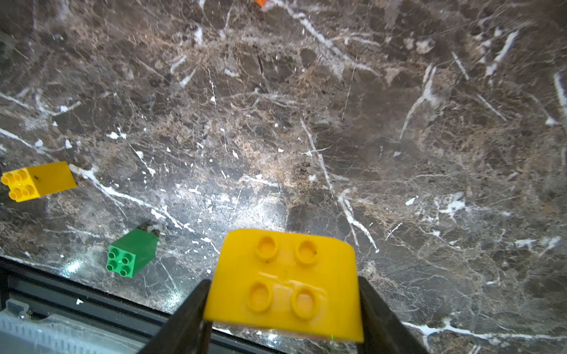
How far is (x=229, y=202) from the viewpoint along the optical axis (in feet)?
0.79

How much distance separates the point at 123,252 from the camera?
224mm

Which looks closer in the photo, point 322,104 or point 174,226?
point 322,104

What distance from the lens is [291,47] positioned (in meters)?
0.20

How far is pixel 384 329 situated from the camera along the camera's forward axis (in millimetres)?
66

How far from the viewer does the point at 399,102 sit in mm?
203

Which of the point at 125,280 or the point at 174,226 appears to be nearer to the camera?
the point at 174,226

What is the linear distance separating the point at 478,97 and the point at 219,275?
0.27m

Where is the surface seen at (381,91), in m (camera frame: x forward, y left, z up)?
(0.202, -0.100, 0.080)

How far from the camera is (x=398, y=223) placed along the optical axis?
0.23m

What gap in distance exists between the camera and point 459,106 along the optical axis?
0.20 meters

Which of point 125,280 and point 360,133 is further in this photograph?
point 125,280

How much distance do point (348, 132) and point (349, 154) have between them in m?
0.02

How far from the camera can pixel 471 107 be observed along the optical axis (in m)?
0.20

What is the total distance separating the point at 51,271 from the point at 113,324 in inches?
4.51

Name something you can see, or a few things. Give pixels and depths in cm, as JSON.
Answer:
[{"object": "yellow dome", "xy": [285, 275], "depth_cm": 7.3}]

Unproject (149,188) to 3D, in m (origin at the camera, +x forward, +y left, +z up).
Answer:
(0.246, 0.166, -0.014)

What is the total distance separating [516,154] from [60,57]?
498 millimetres
